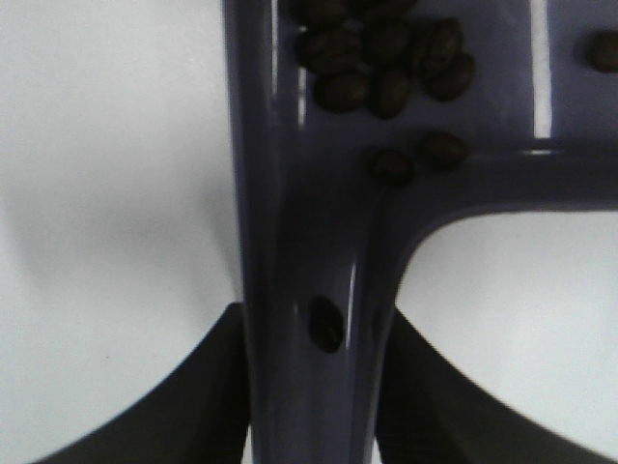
From the lens, pixel 76,393 is about 16.0 cm away.
A string stretched from pixel 196,134 to pixel 407,131 would measure 5.3 cm.
The photo places pixel 69,162 at a depth of 12.4 cm.
